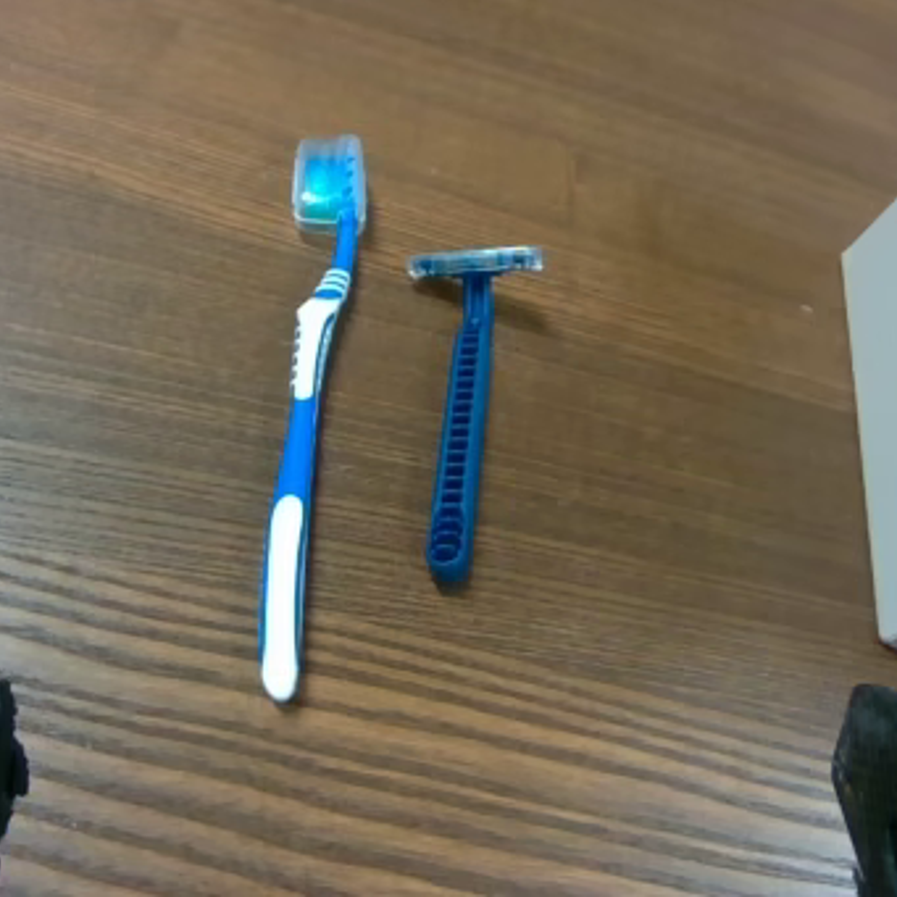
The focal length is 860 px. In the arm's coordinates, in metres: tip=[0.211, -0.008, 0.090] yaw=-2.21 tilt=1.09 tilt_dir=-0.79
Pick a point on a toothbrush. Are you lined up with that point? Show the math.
Toothbrush: pixel (330, 182)
Spot straight below the gripper: (280, 862)
Gap right in the picture ≈ -0.008 m (measured in the arm's xy plane; from this camera angle, the point appears right of the landing spot)
Gap up in the picture ≈ 0.200 m
Picture right, in the arm's axes = (cos(yaw), sin(yaw)) = (cos(-2.21), sin(-2.21)) = (-0.597, -0.803)
Picture up, in the arm's axes = (-sin(yaw), cos(yaw)) = (0.803, -0.597)
Move = gap right × picture right + gap up × picture up = -0.008 × (-0.597, -0.803) + 0.200 × (0.803, -0.597) = (0.165, -0.113) m
New position = tip + move = (0.211, -0.008) + (0.165, -0.113) = (0.376, -0.121) m
Distance to move = √(0.165² + (-0.113)²) = 0.200 m
Lined up (within 0.02 m)? 0.200 ≥ 0.02, so no
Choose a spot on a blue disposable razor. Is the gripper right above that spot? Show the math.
Blue disposable razor: pixel (474, 266)
Spot straight below the gripper: (280, 862)
Gap right in the picture ≈ 0.041 m
Gap up in the picture ≈ 0.174 m
Picture right, in the arm's axes = (cos(yaw), sin(yaw)) = (cos(-2.21), sin(-2.21)) = (-0.597, -0.803)
Picture up, in the arm's axes = (-sin(yaw), cos(yaw)) = (0.803, -0.597)
Move = gap right × picture right + gap up × picture up = 0.041 × (-0.597, -0.803) + 0.174 × (0.803, -0.597) = (0.115, -0.137) m
New position = tip + move = (0.211, -0.008) + (0.115, -0.137) = (0.326, -0.145) m
Distance to move = √(0.115² + (-0.137)²) = 0.179 m
Lined up (within 0.02 m)? 0.179 ≥ 0.02, so no
